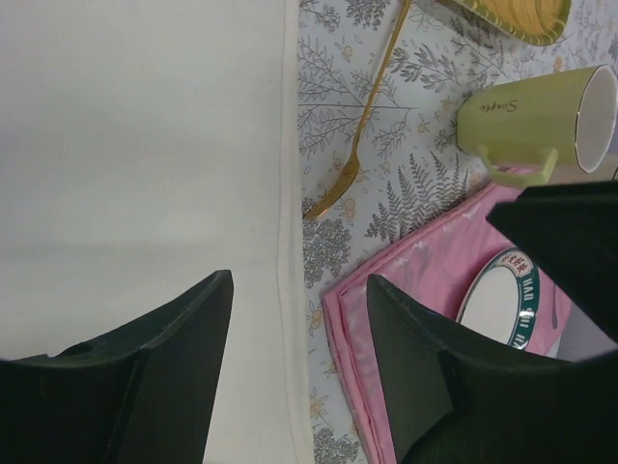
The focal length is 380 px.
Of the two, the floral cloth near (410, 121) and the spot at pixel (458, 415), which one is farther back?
the floral cloth near (410, 121)
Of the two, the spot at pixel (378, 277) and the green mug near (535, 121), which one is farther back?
the green mug near (535, 121)
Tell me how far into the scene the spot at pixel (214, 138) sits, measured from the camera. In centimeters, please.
23.8 centimeters
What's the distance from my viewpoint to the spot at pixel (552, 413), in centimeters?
4.5 centimeters
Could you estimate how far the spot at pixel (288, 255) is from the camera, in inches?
11.3 inches
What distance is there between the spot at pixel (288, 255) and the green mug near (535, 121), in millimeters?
228 millimeters
